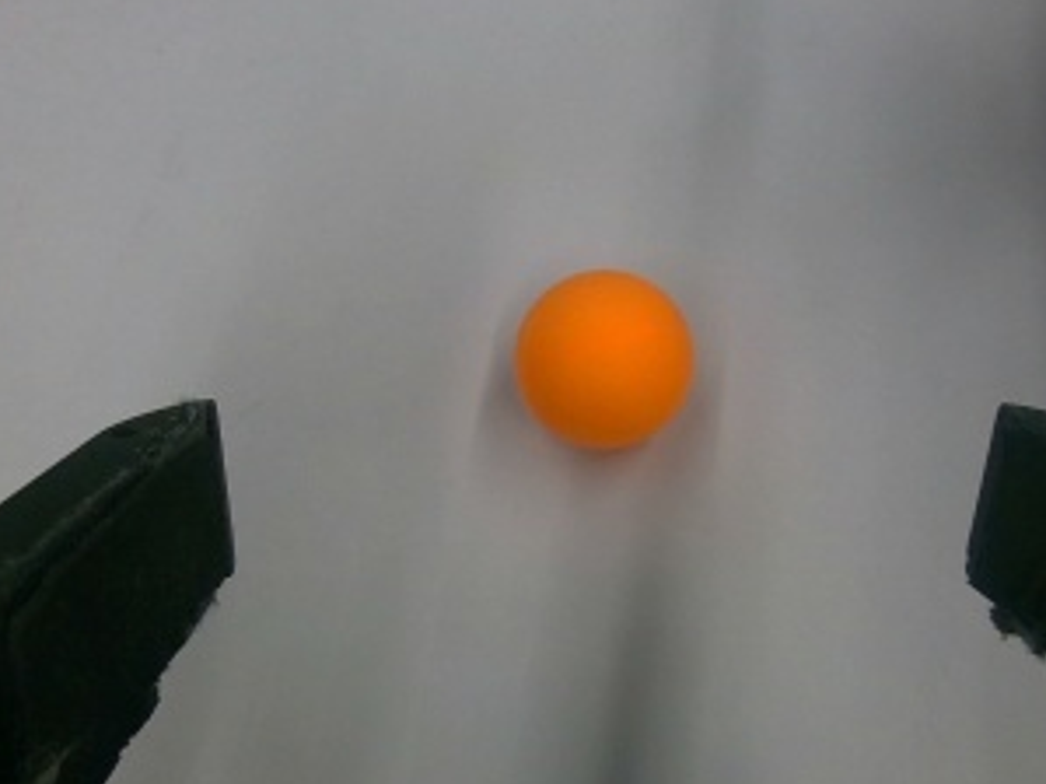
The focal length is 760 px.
What's the distance to the orange ball located at [606, 351] from the camera position? No need to be exact. Tell me briefly.
6 inches from the camera.
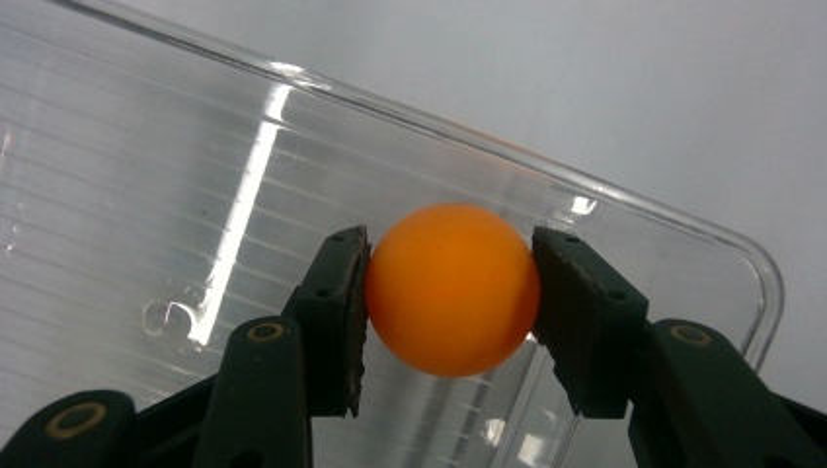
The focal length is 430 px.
What's the distance to the orange ball located at [451, 283] from the camera position? No need to be exact. Tell me briefly.
3 inches from the camera.
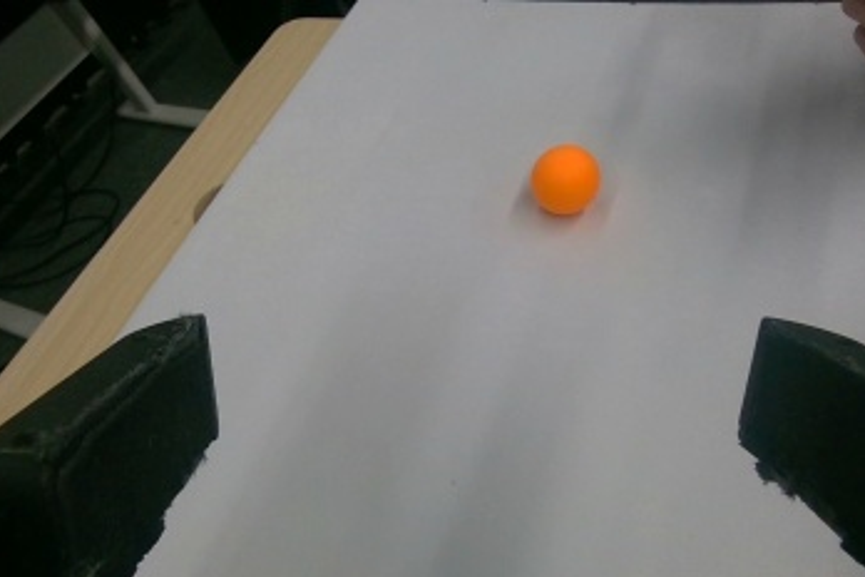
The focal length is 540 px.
What's the distance to the orange ball located at [567, 177] from the camera position? No need to be exact. Tell me briefly.
12 inches from the camera.
